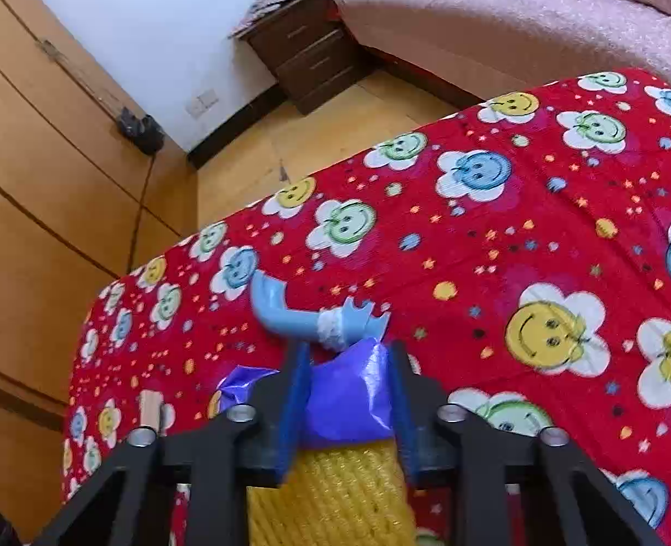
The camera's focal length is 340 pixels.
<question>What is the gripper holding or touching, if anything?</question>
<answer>It seems to have a shiny purple item between its jaws, with a textured yellow part below.</answer>
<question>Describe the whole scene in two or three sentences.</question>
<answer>A dark gripper reaches over a red cloth printed with smiling flowers, stars and dots. A shiny purple item, a textured yellow item and a curved light blue plastic piece are near its jaws. Behind the cloth are wooden cabinet doors, a pale wall, a small dark set of drawers and what looks like a pink-covered bed.</answer>
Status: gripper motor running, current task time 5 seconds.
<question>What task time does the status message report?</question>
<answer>5 seconds</answer>
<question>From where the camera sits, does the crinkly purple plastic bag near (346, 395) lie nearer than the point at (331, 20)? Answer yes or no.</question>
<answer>yes</answer>
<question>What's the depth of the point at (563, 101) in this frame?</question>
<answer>14.2 centimetres</answer>
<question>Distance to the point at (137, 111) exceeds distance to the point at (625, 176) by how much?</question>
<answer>124.6 centimetres</answer>
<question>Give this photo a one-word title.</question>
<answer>Bedroom</answer>
